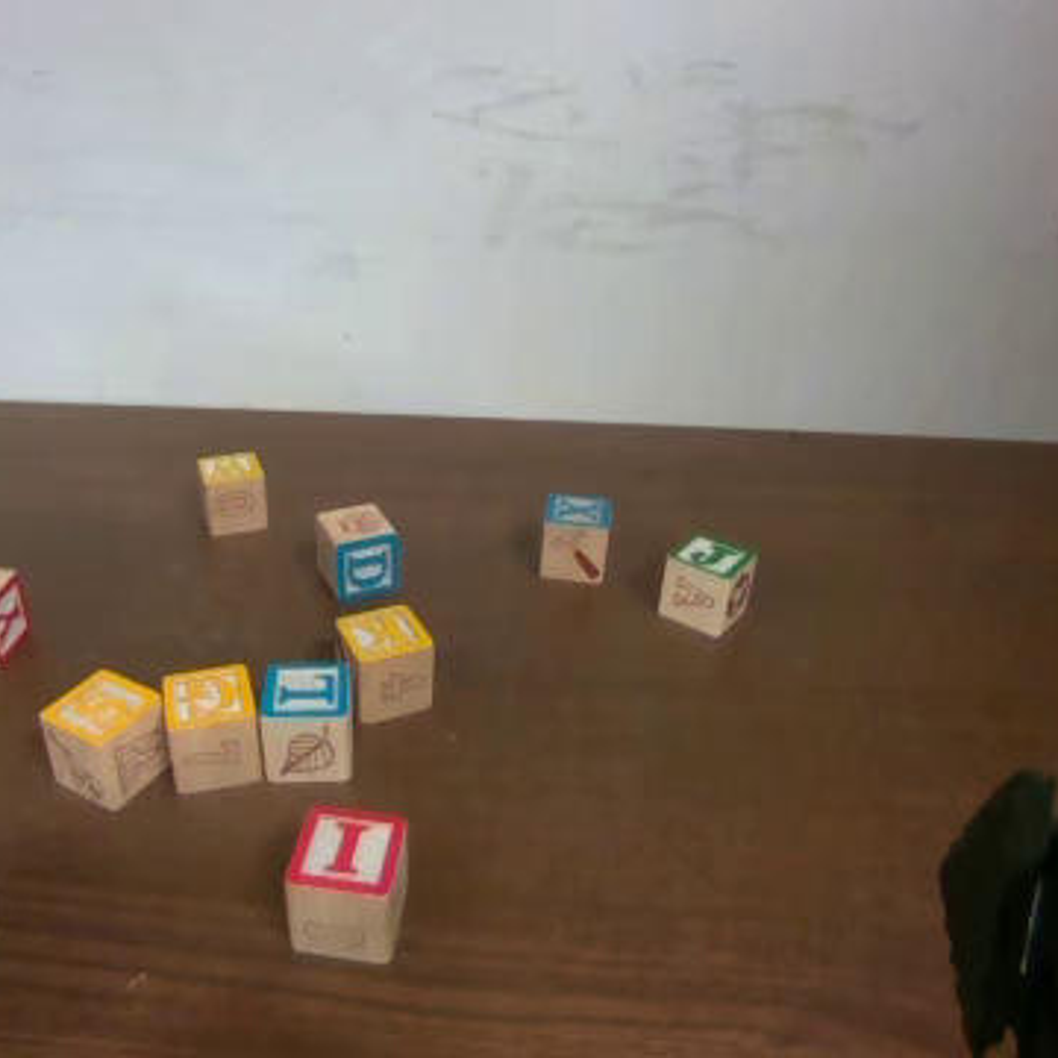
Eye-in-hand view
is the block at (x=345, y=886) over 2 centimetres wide yes
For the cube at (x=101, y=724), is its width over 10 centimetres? no
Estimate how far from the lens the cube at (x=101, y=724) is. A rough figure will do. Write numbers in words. thirty-two centimetres
